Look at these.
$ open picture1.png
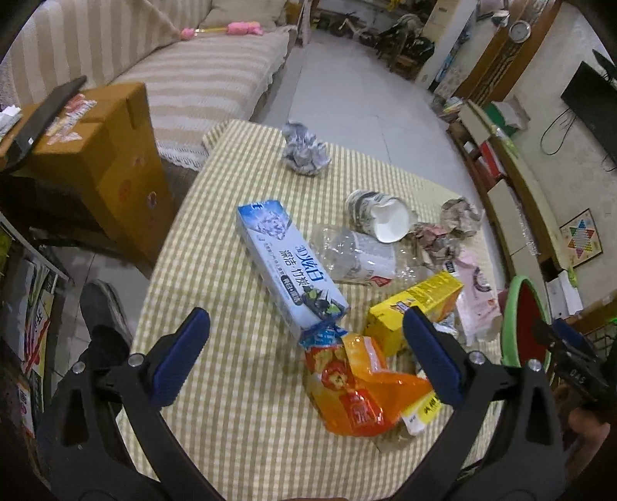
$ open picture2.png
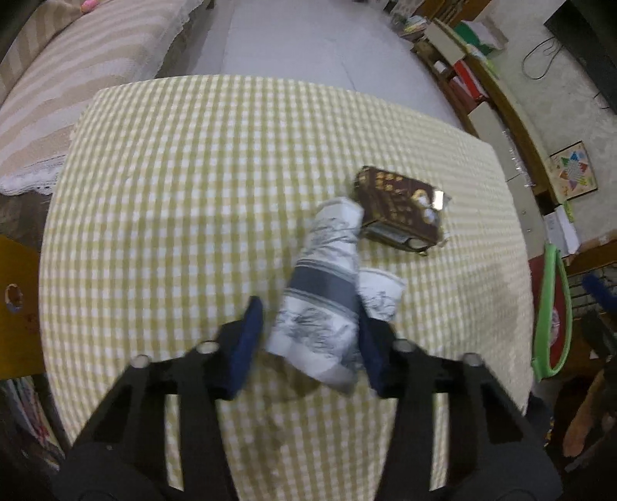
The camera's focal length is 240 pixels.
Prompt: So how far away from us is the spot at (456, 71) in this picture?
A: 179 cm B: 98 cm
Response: B

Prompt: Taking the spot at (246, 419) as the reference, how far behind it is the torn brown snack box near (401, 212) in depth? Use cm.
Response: 4 cm

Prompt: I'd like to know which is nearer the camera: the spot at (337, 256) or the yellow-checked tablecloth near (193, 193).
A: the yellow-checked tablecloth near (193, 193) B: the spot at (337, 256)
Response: B

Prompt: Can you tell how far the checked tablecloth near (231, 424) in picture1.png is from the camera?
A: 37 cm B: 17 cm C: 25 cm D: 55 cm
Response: B

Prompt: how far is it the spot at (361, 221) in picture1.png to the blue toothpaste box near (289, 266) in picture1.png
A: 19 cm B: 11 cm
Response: B

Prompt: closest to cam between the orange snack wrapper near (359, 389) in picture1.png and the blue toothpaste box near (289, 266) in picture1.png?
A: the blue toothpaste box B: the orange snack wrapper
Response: B

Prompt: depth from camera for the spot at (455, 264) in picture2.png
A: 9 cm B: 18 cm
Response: B

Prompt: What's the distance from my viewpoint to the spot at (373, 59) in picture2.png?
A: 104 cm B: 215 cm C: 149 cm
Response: A

